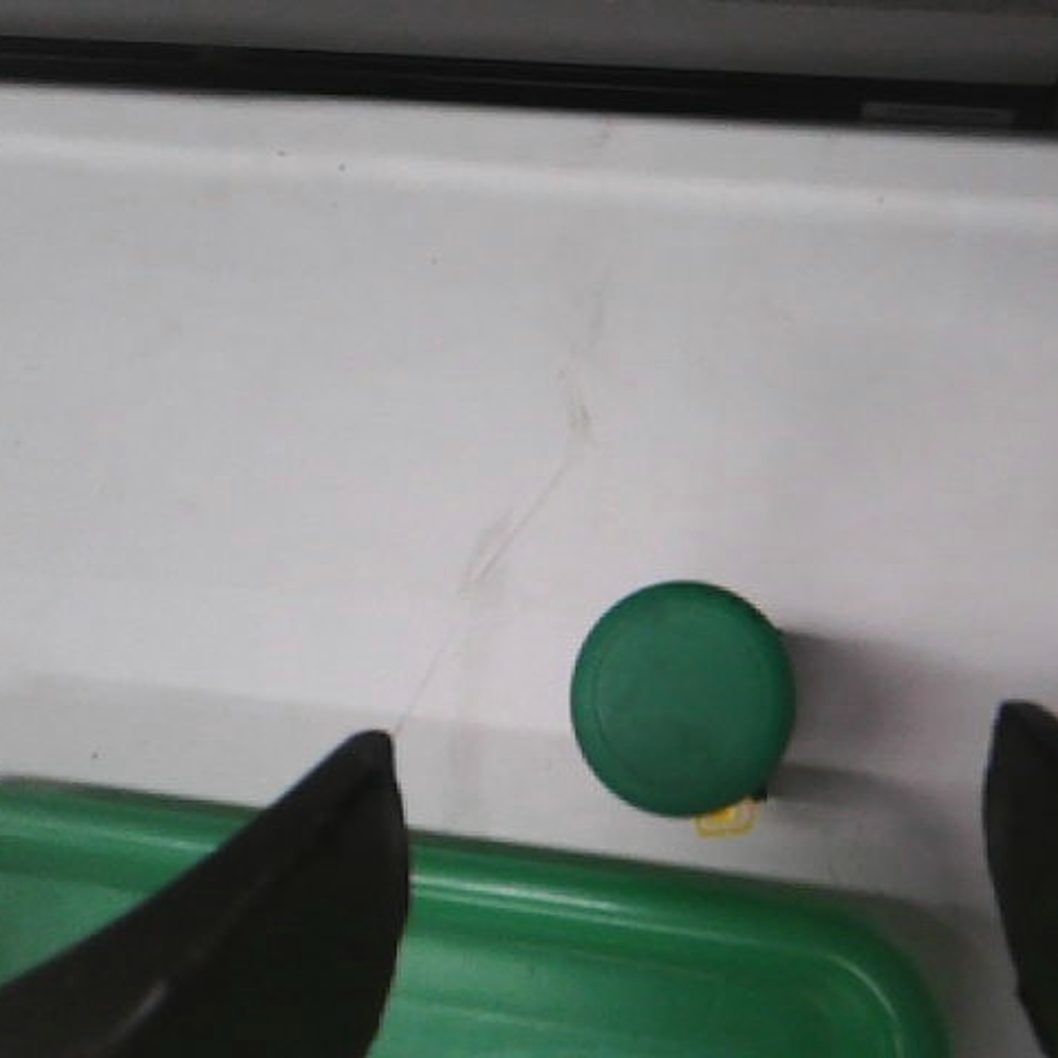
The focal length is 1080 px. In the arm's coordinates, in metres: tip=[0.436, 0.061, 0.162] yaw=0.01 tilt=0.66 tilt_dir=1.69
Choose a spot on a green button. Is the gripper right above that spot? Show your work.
Green button: at (682, 682)
Going straight down, the gripper lands at: (742, 815)
Gap right in the image: about -0.010 m
Gap up in the image: about 0.022 m
Image right, in the arm's axes = (cos(yaw), sin(yaw)) = (cos(0.01), sin(0.01)) = (1.000, 0.010)
Image up, in the arm's axes = (-sin(yaw), cos(yaw)) = (-0.010, 1.000)
Move = gap right * image right + gap up * image up = -0.010 * (1.000, 0.010) + 0.022 * (-0.010, 1.000) = (-0.010, 0.022) m
New position = tip + move = (0.436, 0.061) + (-0.010, 0.022) = (0.426, 0.083) m
Distance to move = sqrt((-0.010)^2 + 0.022^2) = 0.024 m
Lined up (within 0.02 m)? 0.024 >= 0.02, so no
